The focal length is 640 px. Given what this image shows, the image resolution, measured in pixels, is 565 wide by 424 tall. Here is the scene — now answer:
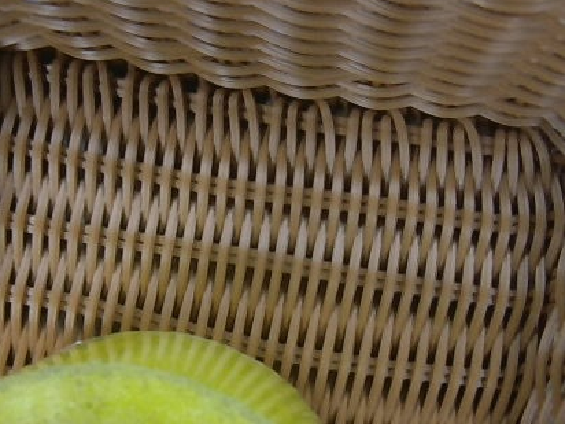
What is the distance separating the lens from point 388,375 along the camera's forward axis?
0.187 metres

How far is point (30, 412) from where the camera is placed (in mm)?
122

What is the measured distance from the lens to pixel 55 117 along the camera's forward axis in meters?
0.186

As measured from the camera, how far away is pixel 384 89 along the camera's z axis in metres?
0.172

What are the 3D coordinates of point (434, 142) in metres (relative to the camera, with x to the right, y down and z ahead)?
(0.044, -0.020, 0.185)

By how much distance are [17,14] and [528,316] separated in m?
0.165

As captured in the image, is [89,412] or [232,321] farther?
[232,321]

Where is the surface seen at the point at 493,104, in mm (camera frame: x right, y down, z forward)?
(57, -29, 173)

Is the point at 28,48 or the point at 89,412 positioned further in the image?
the point at 28,48

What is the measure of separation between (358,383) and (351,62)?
0.092 m

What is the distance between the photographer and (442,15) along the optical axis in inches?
5.55

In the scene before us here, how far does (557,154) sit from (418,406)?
3.31 inches

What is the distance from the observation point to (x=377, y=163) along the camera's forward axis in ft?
0.600

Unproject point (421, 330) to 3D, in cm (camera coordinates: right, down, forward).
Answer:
(4.1, 3.5, 18.7)

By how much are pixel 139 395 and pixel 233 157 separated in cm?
8.2

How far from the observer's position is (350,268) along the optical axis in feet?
0.605

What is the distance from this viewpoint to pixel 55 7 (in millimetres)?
163

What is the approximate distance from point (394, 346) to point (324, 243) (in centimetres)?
3.8

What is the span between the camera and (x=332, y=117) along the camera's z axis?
0.183 meters

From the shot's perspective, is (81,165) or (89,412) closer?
(89,412)

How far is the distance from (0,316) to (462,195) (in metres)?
0.141
